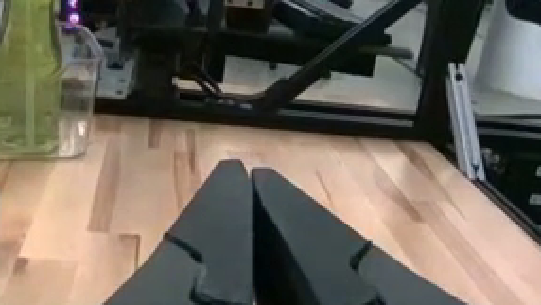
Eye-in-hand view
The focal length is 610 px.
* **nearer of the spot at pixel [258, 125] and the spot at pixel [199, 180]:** The spot at pixel [199, 180].
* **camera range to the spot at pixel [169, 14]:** 53.2 cm.
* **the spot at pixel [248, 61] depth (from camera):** 73.2 cm.
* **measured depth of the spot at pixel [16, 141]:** 45.7 cm.
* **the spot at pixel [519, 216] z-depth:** 50.9 cm.
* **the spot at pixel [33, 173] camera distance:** 44.4 cm.
